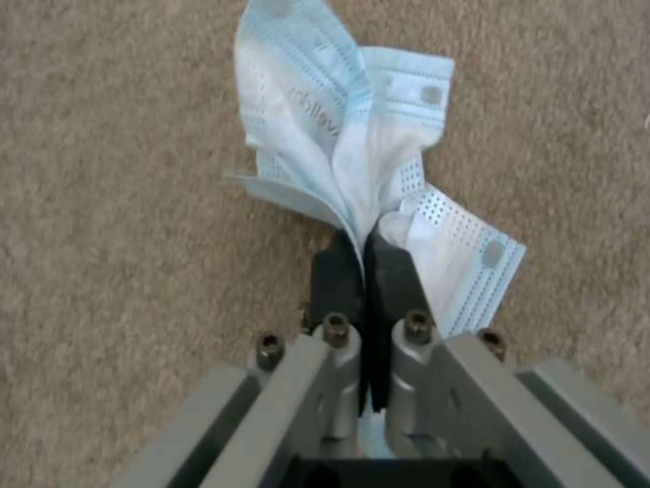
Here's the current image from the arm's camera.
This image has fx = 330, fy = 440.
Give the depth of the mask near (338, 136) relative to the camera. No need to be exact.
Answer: 13 centimeters
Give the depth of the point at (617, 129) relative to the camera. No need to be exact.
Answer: 12 centimeters
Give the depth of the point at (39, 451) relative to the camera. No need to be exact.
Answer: 13 centimeters
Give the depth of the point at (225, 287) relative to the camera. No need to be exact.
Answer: 13 centimeters
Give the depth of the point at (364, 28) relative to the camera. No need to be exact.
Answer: 13 centimeters
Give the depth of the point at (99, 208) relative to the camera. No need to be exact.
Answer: 13 centimeters
